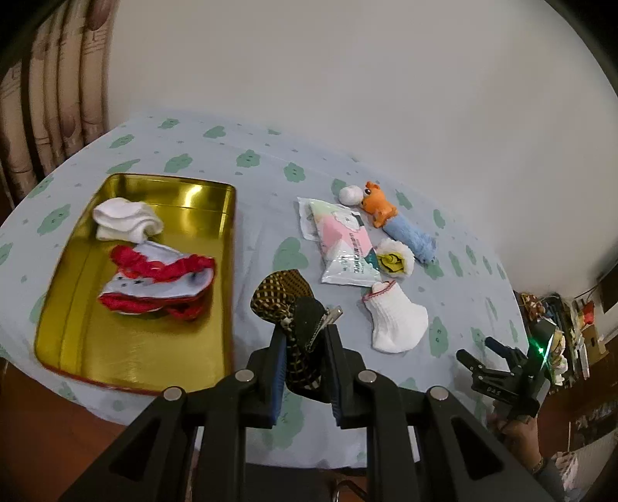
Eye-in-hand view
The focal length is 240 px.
* **deeper object, the spot at pixel (135, 366) vs the spot at pixel (314, 168):** the spot at pixel (314, 168)
* **deeper object, the spot at pixel (191, 342) vs the spot at pixel (233, 174):** the spot at pixel (233, 174)
* **deeper object, the spot at pixel (494, 231) vs the spot at pixel (250, 228):** the spot at pixel (494, 231)
* **lens-to-spot at pixel (265, 68) distance:** 38.8 cm
* **3D dist the spot at pixel (250, 228) to the spot at pixel (314, 168):** 23.9 cm
